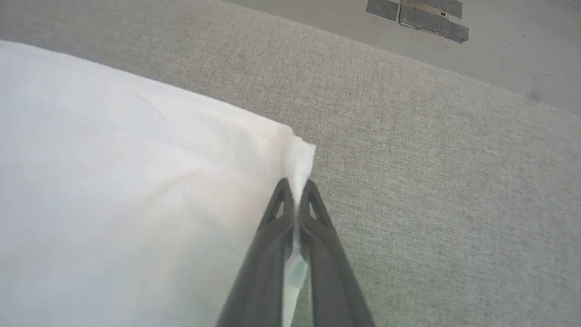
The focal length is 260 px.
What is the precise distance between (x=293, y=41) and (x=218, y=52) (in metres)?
0.045

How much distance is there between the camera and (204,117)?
0.400 feet

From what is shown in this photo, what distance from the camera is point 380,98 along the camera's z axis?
14.4 centimetres

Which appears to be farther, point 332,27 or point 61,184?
point 332,27

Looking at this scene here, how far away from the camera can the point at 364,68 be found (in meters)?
0.151

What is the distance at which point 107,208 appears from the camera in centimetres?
10.8

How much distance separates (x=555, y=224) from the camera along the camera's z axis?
0.135 m

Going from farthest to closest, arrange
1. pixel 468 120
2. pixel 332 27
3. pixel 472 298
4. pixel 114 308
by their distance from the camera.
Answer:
pixel 332 27 > pixel 468 120 > pixel 472 298 > pixel 114 308

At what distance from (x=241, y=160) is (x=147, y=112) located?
0.052 m

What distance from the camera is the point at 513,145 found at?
0.148 m

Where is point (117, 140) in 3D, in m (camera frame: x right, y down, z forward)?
(-0.081, -0.011, 0.117)

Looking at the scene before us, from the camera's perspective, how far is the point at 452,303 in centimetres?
11.8

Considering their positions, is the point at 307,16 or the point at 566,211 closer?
the point at 566,211

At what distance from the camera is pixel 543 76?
58.3 centimetres

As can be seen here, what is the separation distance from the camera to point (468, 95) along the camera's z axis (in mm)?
158

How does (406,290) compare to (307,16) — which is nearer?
(406,290)

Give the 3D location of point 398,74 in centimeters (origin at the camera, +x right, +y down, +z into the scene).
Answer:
(6.5, -5.4, 15.4)

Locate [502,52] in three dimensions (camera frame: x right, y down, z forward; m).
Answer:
(0.497, -0.261, 0.585)

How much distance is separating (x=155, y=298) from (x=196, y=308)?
0.017 metres

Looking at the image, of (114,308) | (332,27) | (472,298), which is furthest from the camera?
(332,27)

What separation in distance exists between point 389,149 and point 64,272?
15.7 centimetres

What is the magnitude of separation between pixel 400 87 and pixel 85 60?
0.566 feet

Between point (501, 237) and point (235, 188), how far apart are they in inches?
5.36
